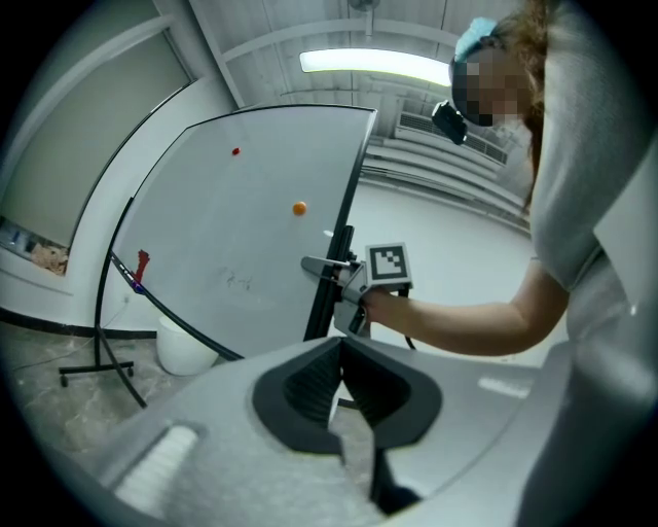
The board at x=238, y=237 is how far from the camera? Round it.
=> Maybe 13 in.
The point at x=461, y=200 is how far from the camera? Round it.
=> Maybe 61 in.
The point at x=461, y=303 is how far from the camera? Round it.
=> Maybe 51 in.
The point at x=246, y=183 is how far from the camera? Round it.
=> Maybe 14 in.
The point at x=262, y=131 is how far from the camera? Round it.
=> Maybe 17 in.
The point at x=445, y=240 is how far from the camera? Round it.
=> Maybe 59 in.
